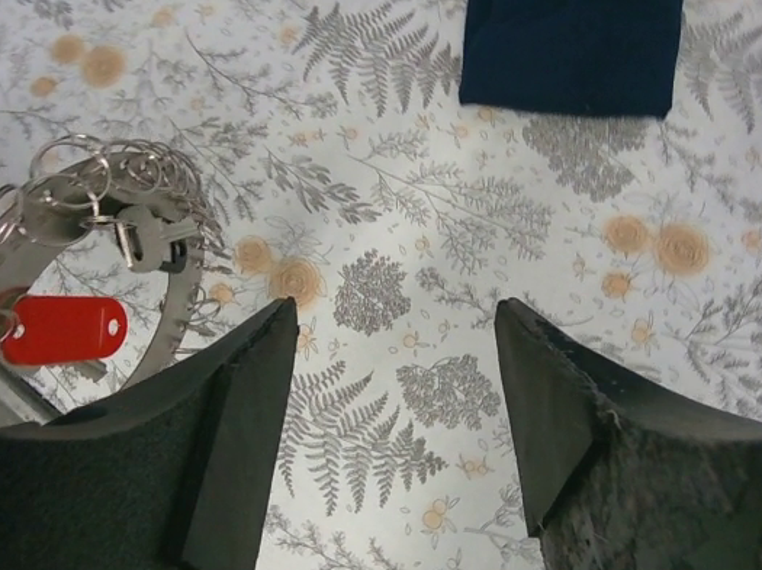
Input: In a horizontally flipped, selfie-style version of this photo, is the red key located at (61, 329) on the left or right?
1. left
2. right
Output: 2
Input: After a vertical flip of this frame, where would the grey-headed key located at (144, 235) appear: right or left?
1. left
2. right
Output: 1
